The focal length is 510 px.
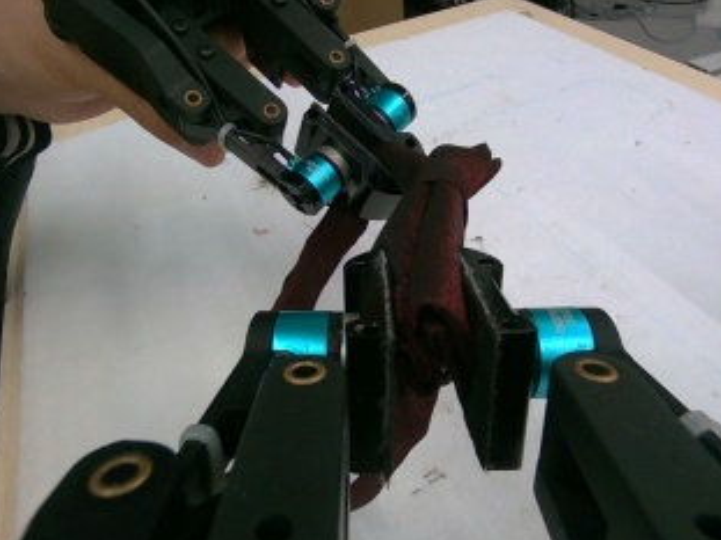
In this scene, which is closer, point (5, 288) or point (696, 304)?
point (696, 304)

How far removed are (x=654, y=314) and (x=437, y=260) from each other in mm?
201

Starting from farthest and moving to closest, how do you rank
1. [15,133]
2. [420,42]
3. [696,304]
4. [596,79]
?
[420,42] > [596,79] > [696,304] > [15,133]

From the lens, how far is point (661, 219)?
297mm

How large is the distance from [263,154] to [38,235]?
276 mm

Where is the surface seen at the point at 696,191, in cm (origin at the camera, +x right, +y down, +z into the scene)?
(21.1, -4.9, 31.1)

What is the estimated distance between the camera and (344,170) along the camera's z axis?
157 millimetres

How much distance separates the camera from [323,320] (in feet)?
0.28

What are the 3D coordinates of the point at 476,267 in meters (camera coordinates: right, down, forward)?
(0.023, 0.000, 0.098)

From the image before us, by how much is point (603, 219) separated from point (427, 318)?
254mm

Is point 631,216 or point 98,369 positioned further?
point 631,216

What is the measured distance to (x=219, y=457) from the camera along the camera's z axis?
0.07 m

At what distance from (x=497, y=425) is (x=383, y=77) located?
12.8 cm

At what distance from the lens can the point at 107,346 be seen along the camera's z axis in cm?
27.2

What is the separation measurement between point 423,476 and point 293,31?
0.569 ft

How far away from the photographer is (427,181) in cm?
14.0

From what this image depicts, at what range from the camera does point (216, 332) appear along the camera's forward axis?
0.887 feet

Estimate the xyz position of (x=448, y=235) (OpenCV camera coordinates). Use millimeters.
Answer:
(19, -8, 111)

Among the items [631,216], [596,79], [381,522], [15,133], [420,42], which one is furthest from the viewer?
[420,42]

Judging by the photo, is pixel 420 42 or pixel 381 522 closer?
pixel 381 522

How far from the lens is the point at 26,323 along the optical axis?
0.959 feet

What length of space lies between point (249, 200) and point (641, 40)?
2.08m

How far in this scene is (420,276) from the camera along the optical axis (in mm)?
95
